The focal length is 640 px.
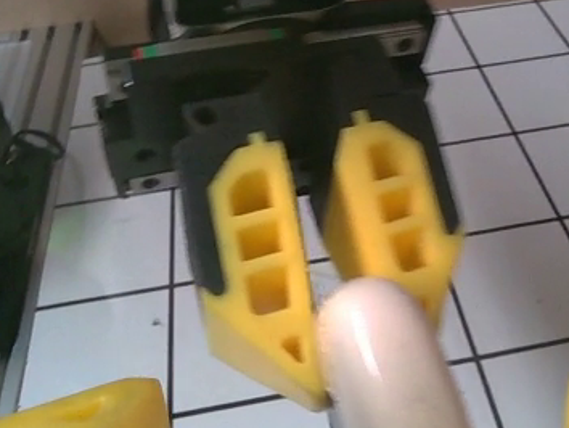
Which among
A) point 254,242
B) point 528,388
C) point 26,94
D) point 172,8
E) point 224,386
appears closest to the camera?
point 172,8

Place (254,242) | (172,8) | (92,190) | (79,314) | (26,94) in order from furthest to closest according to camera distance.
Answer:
(26,94), (92,190), (79,314), (254,242), (172,8)

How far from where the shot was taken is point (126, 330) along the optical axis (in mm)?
462

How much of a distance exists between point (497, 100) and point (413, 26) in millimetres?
426

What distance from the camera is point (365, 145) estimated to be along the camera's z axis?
16.0cm

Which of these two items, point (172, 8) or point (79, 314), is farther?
point (79, 314)

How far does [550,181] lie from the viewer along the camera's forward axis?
50.2 centimetres

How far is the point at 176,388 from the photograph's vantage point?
0.429 m

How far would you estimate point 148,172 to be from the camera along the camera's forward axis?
0.188 meters

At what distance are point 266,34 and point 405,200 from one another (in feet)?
0.192

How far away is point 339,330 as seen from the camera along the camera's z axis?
5.26 inches

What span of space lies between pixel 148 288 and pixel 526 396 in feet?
0.896

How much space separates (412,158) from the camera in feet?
0.528

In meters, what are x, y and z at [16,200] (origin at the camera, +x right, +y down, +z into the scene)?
(-0.214, -0.012, 0.532)

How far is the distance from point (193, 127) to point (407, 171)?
0.055m

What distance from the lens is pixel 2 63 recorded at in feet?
2.275

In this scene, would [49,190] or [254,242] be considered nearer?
[254,242]

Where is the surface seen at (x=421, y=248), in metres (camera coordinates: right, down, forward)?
(0.035, 0.009, 0.160)

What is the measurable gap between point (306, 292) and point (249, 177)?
3.0 cm

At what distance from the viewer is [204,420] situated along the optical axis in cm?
41.1

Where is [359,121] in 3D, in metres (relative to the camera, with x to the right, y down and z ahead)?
(0.019, -0.024, 0.162)

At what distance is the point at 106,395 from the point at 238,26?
113 millimetres

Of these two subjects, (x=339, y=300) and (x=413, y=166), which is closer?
(x=339, y=300)
